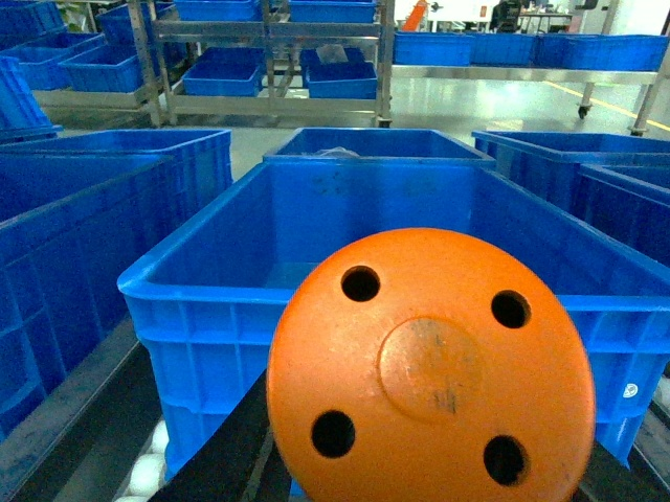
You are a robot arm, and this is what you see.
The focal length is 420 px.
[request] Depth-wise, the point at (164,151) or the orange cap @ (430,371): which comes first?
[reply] orange cap @ (430,371)
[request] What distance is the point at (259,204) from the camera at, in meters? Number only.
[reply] 0.533
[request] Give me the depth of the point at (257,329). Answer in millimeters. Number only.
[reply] 221
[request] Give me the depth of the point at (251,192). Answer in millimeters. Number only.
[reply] 495
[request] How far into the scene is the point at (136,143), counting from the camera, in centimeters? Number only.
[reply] 105.1
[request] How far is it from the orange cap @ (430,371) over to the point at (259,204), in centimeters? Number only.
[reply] 48.6
